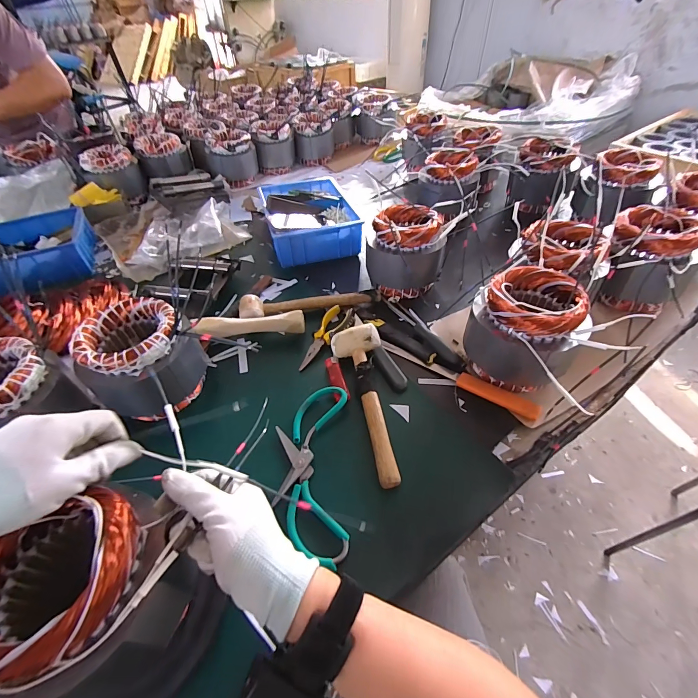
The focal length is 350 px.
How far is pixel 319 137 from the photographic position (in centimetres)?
121.5

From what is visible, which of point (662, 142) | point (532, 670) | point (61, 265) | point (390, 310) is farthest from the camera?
point (662, 142)

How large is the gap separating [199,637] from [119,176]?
3.645 ft

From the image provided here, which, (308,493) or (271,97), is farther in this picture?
(271,97)

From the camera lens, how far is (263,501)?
319 millimetres

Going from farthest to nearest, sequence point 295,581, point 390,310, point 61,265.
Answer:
1. point 61,265
2. point 390,310
3. point 295,581

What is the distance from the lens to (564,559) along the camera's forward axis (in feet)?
3.35

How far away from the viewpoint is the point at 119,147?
102.4 cm

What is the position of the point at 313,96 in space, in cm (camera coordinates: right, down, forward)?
(-14.5, -104.0, 143.2)

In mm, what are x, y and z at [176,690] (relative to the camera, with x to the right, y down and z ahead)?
(-153, 304, 310)

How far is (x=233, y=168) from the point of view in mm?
1089

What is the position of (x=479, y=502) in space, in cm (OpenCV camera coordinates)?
(15.8, 18.5, 42.0)

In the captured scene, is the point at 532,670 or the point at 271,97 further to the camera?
the point at 271,97

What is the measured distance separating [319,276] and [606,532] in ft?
3.85

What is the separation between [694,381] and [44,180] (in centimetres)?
251.4

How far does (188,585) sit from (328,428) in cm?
24.3

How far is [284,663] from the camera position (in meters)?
0.26

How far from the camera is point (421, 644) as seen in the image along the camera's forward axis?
256 millimetres

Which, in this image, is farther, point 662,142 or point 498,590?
point 662,142

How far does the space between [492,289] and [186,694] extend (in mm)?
545

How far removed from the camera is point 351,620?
0.26 meters

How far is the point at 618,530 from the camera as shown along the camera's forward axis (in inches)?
42.54

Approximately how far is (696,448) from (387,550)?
1.56 meters
